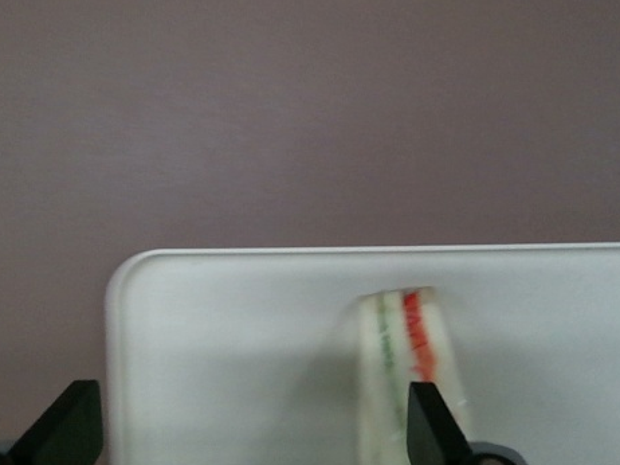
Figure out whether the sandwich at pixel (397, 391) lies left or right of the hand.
right

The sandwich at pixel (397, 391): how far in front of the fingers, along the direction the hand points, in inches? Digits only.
5.9

